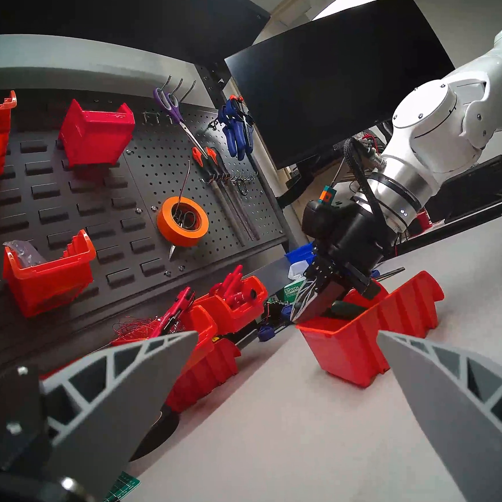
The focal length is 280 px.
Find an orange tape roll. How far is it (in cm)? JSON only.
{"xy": [178, 236], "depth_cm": 59.4}
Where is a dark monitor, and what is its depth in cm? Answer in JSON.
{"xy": [331, 77], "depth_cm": 72.3}
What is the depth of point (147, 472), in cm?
29.5
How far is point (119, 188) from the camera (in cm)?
57.2
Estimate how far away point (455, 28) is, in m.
1.759
